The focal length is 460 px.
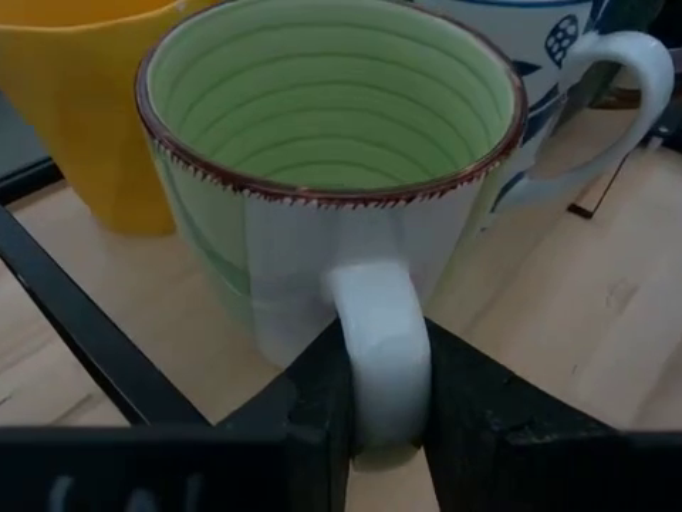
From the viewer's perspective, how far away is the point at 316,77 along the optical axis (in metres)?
0.145

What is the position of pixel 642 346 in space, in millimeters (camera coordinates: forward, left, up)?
(347, -231, -69)

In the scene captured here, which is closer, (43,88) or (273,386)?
(273,386)

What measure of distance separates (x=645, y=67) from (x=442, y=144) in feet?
0.205

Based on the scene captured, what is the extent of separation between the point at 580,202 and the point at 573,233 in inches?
1.92

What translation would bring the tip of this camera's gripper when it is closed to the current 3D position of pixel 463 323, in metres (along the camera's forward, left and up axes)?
(0.242, -0.083, -0.032)

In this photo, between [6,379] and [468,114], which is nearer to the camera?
[468,114]

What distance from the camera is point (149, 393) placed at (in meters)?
0.135

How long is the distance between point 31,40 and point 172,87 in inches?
2.30

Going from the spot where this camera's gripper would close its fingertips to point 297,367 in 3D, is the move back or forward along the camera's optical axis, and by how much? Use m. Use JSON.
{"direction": "back", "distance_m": 0.032}

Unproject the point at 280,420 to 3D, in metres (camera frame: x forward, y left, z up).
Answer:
(0.060, 0.008, -0.022)

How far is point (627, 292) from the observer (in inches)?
14.99

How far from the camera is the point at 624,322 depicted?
1.184 ft

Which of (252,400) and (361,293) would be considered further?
(361,293)

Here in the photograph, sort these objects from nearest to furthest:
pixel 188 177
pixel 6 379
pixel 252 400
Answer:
1. pixel 252 400
2. pixel 188 177
3. pixel 6 379

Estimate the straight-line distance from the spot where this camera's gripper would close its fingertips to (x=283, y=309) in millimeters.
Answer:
26

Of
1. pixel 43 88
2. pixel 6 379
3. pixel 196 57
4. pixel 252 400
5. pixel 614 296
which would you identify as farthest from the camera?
pixel 614 296

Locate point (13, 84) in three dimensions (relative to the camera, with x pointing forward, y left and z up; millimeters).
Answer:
(152, 108, 57)

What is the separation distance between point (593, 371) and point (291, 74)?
0.307 metres

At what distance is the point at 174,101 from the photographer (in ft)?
0.379

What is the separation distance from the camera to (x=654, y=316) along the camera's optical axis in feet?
1.199

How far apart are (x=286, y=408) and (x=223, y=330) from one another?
0.115 meters

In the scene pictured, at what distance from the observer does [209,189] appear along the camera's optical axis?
9.2 centimetres

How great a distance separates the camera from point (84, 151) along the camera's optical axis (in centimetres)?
17.2

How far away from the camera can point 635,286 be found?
0.385 metres

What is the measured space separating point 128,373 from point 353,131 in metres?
0.105

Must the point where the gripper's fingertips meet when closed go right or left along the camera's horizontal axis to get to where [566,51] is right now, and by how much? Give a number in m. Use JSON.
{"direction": "right", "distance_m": 0.060}
